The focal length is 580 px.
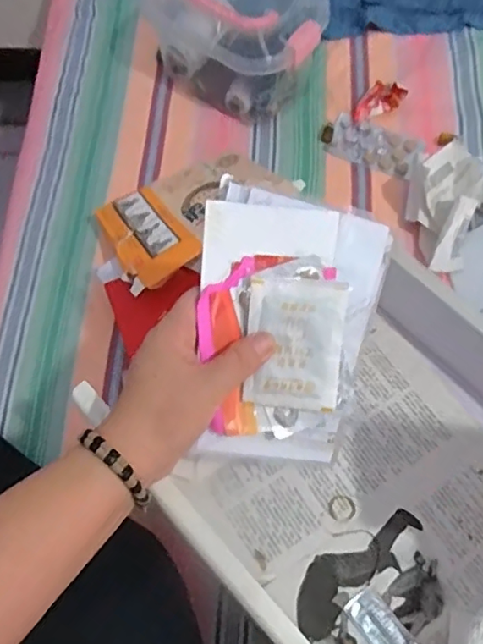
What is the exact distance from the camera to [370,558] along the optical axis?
475mm

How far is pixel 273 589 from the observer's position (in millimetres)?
461

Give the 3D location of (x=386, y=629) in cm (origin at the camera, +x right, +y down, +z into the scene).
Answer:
(11.8, 24.9, 44.7)

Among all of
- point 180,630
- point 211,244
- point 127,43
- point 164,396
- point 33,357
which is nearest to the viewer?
point 164,396

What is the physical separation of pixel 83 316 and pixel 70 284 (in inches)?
1.65

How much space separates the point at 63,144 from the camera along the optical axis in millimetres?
732

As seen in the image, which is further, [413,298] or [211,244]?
[413,298]

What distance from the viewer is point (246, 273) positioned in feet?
1.208

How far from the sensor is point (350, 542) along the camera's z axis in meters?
0.482

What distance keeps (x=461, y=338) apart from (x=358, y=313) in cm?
20.3

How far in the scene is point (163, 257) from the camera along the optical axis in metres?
0.584

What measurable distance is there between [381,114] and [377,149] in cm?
4.4

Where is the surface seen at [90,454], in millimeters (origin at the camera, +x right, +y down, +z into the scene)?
(-82, 73, 312)

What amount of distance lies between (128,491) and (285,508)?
22.1 centimetres

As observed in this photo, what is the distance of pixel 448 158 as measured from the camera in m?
0.642

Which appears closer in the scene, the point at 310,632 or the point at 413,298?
the point at 310,632

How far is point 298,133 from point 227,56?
117mm

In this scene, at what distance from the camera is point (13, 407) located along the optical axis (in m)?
0.588

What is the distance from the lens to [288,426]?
0.387 metres

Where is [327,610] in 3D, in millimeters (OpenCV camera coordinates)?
(71, 237, 454)

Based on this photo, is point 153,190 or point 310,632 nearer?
point 310,632

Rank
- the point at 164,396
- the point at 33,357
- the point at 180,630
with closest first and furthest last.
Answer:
the point at 164,396, the point at 180,630, the point at 33,357

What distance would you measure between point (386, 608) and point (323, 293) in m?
0.274
